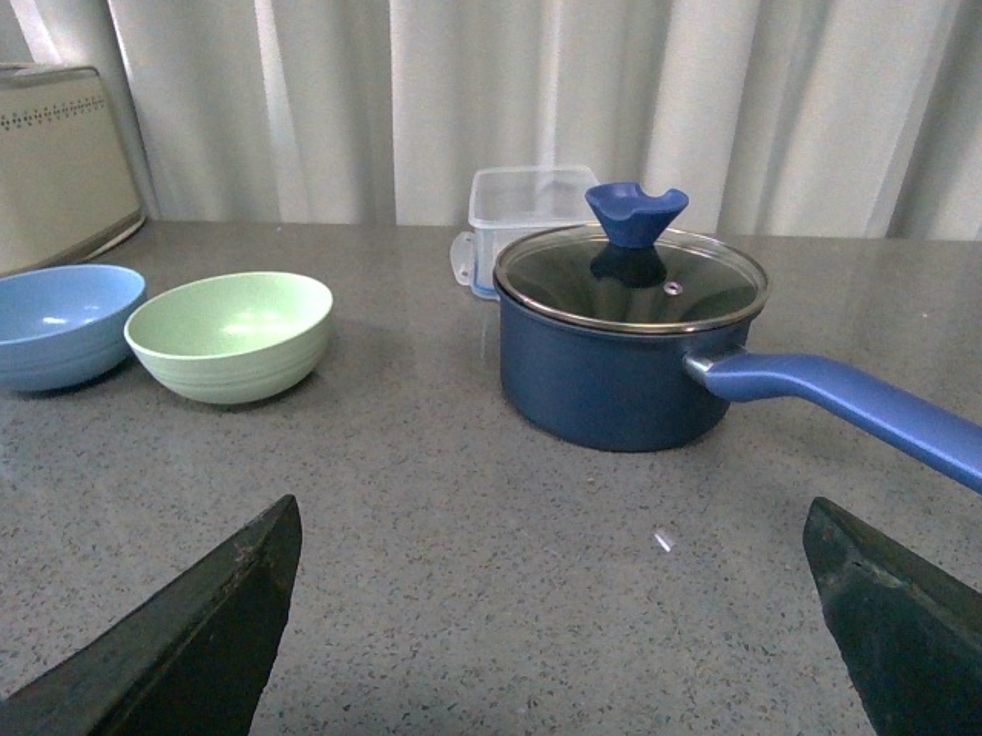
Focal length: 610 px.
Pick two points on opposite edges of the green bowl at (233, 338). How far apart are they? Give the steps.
Actual span ≈ 11.7 cm
Edges: (137, 355), (329, 323)
Span in pixels = √((329 − 137)² + (355 − 323)²) = 195 px
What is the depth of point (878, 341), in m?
0.501
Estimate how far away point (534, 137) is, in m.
0.705
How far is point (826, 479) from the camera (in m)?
0.351
